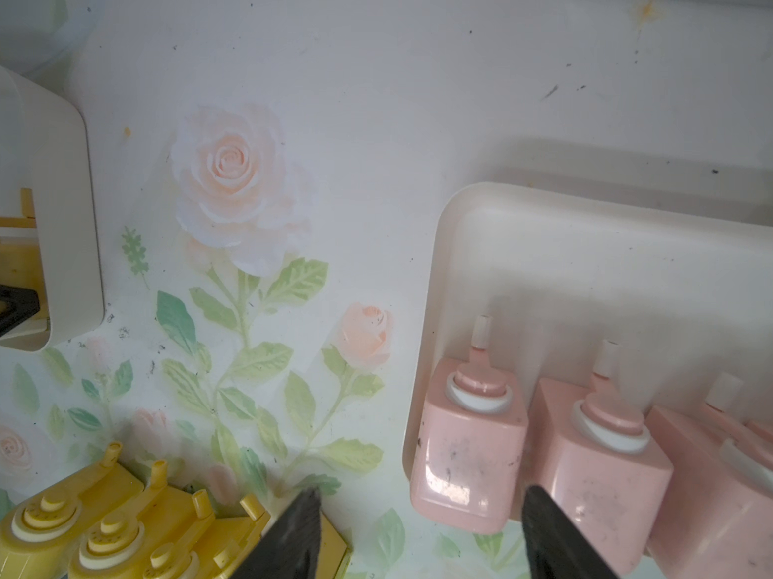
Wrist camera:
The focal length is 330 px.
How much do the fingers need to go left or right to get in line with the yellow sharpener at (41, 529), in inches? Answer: Left 11.0 inches
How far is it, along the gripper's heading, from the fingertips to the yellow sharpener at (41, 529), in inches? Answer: Approx. 3.4 inches
